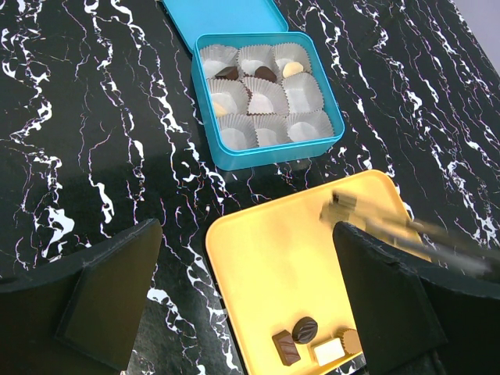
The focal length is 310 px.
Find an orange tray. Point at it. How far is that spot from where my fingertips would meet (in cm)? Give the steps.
Where the fingertips would meet: pixel (247, 229), depth ≈ 14.9 cm
Orange tray: pixel (271, 250), depth ≈ 40.3 cm
Ahead = object depth - fingertip depth = 40.3 - 14.9 = 25.4 cm
Right of the fingertips ≈ 2.9 cm
Down from the fingertips ≈ 6.0 cm
Total distance = √(ahead² + right² + down²) = √(25.4² + 2.9² + 6.0²) = 26.3 cm
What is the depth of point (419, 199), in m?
0.49
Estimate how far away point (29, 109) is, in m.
0.38
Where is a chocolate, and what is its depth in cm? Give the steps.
Position in the image: (305, 331)
Opposite edges: (295, 341), (315, 321)
Span in pixels = √((315 - 295)² + (341 - 321)²) = 28 px
True span ≈ 3.4 cm
Distance = focal length · true span / span in pixels = 310 · 3.4 / 28 = 37.6 cm
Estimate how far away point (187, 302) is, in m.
0.36
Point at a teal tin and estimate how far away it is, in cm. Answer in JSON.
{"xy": [237, 23], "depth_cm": 51.1}
